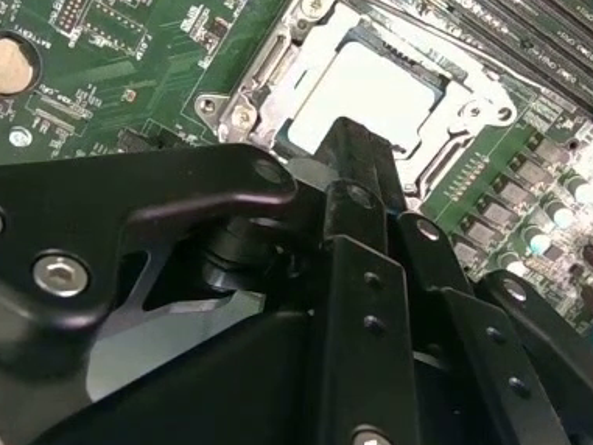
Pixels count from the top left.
The point at (x=329, y=237) is at a depth of 10 centimeters.
Taking depth into account, the point at (x=259, y=408) and the point at (x=143, y=198) are 4 centimeters apart.
The camera is separated from the point at (x=161, y=245) by 9 centimeters.
Between the point at (x=394, y=251) and the point at (x=237, y=414), the one lying at greater depth is the point at (x=394, y=251).
The point at (x=259, y=408) lies at roughly 7 centimeters from the camera.
The z-distance from the camera to the point at (x=143, y=198) is 9 centimeters.
The camera sees the point at (x=449, y=372) at a depth of 9 centimeters.
